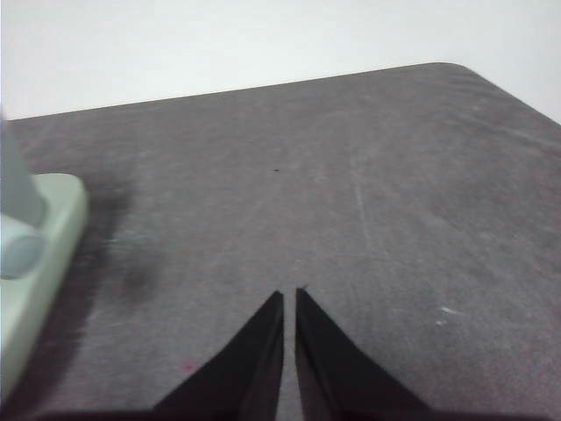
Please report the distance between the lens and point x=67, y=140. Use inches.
Roughly 23 in
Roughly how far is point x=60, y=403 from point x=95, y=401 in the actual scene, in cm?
Roughly 2 cm
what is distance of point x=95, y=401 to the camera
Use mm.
Roughly 256 mm
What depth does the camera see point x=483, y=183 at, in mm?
Roughly 422 mm
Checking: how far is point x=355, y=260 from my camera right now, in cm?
Roughly 34 cm
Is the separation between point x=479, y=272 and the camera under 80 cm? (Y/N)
Y
